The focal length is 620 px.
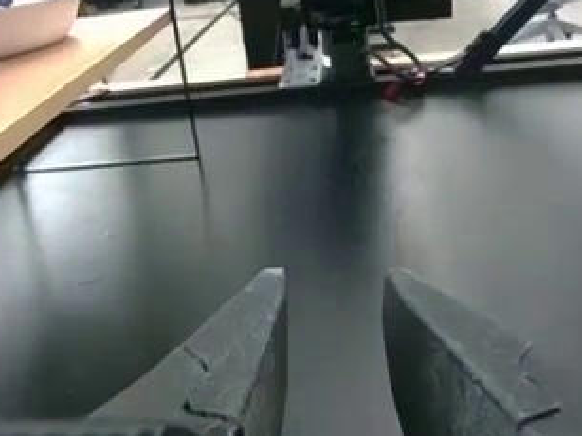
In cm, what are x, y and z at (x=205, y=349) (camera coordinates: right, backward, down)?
(-1.0, -7.4, 1.6)

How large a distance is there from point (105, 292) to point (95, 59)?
16.0cm

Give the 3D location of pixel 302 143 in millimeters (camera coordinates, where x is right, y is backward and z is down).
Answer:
(11, -623, -76)

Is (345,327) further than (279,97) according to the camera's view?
No

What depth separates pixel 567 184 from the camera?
1.599 ft

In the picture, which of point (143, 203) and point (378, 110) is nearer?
point (143, 203)

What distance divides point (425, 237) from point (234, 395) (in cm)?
39.3

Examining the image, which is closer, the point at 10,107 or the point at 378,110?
the point at 10,107

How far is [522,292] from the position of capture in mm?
379

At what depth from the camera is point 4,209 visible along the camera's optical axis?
56.6 centimetres

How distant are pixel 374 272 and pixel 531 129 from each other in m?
0.273

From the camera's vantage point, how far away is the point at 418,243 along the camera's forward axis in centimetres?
43.7

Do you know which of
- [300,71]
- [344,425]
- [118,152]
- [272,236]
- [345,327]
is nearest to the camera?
[344,425]

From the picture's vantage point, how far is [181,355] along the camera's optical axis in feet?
0.240

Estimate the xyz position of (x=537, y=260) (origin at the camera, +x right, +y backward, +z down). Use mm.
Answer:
(161, -407, 28)

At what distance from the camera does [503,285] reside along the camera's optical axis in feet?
1.268

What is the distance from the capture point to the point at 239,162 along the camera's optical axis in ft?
1.956

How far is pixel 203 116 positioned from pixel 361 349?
446 millimetres

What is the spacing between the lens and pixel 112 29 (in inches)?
19.00

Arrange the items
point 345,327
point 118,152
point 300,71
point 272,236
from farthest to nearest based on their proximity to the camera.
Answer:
point 300,71 > point 118,152 > point 272,236 > point 345,327

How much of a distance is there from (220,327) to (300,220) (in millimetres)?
405

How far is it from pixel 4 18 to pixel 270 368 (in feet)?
1.289

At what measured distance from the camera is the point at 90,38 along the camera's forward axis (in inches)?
17.72
